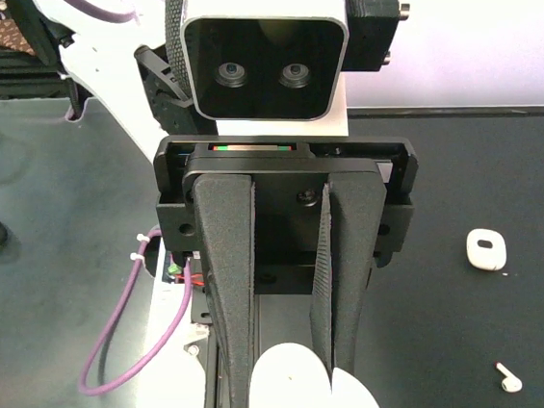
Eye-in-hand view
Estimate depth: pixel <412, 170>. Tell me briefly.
About 165 millimeters from the camera.
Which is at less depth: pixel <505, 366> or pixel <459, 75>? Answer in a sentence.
Pixel <505, 366> is nearer.
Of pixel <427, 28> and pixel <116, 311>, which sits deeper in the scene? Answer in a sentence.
That's pixel <427, 28>.
